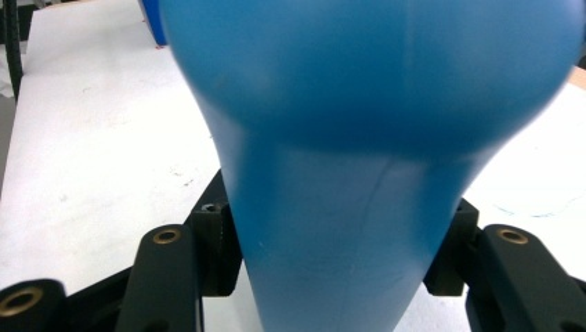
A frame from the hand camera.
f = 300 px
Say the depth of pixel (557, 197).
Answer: Around 209 mm
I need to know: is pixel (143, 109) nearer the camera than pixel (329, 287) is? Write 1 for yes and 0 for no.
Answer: 0
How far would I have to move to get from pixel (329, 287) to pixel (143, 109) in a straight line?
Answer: Around 273 mm
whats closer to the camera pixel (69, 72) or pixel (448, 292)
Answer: Pixel (448, 292)
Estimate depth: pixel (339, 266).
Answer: Around 63 mm
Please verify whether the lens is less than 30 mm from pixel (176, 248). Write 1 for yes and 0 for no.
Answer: 0
